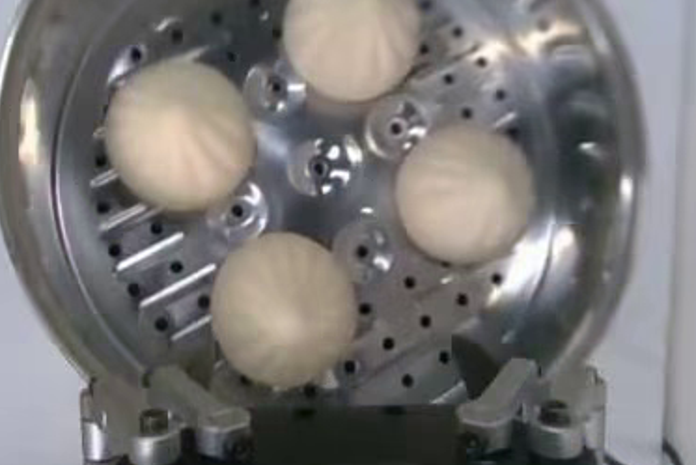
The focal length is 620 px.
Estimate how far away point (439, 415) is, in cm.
16.5
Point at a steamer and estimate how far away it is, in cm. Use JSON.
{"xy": [596, 109], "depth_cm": 31.0}
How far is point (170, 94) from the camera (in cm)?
29.0
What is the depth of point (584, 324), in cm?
28.1
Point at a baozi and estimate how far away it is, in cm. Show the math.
Position in the image: (284, 305)
Opposite edges: (284, 232), (284, 389)
Size in the image = 389 - 232 = 157 px
True size: about 7.5 cm
Distance = focal length * true size / size in the image = 620 * 7.5 / 157 = 29.6 cm
